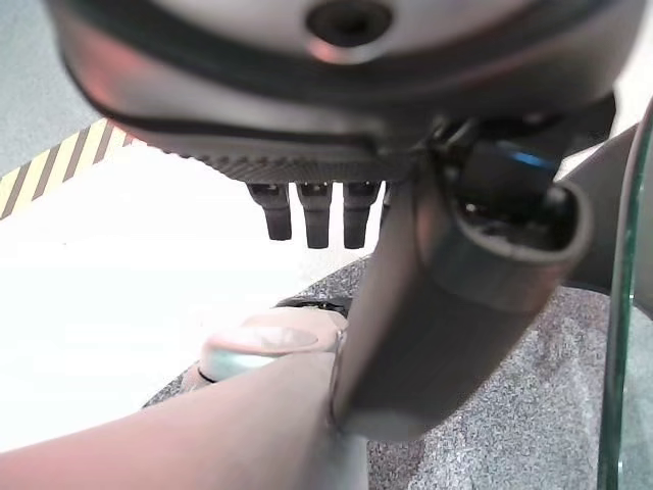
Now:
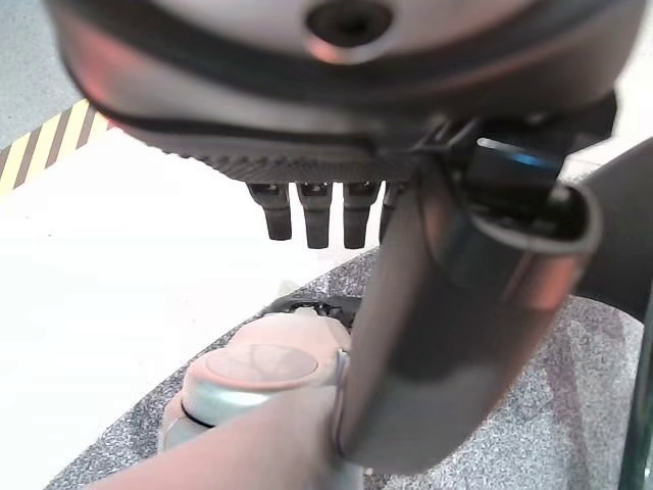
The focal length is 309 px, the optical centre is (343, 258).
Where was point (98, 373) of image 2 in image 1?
[106, 375]
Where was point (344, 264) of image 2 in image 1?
[345, 267]
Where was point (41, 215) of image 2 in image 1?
[57, 225]
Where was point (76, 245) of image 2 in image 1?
[89, 252]
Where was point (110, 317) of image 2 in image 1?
[120, 321]
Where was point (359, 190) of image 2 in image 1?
on the gripper
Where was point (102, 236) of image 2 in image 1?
[115, 244]
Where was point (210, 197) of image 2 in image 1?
[218, 206]
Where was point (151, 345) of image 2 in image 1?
[159, 347]
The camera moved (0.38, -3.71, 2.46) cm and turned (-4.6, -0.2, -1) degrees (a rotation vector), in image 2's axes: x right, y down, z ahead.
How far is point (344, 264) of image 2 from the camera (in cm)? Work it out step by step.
Same point in image 1: (345, 267)
Lens distortion: small
Corrected for the turn = (345, 267) rotated by (4.6, 0.2, 1) degrees = (346, 242)
Parallax in y = 242 − 264 = -22 px
Pixels from centre = 242 − 258 = -16 px
Depth = (focal length × move down − pixels from centre × move ahead) ÷ parallax = (309 × (-3.71) − (-16) × 2.46) ÷ (-22) = (-1146.39 − (-39.36)) ÷ (-22) = -1107.03 ÷ (-22) = 50.3 cm
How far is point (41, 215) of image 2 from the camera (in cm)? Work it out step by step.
Same point in image 1: (57, 225)
Lens distortion: small
Corrected for the turn = (57, 225) rotated by (4.6, 0.2, 1) degrees = (56, 195)
Parallax in y = 195 − 215 = -20 px
Pixels from centre = 195 − 258 = -63 px
Depth = (focal length × move down − pixels from centre × move ahead) ÷ parallax = (309 × (-3.71) − (-63) × 2.46) ÷ (-20) = (-1146.39 − (-154.98)) ÷ (-20) = -991.41 ÷ (-20) = 49.6 cm
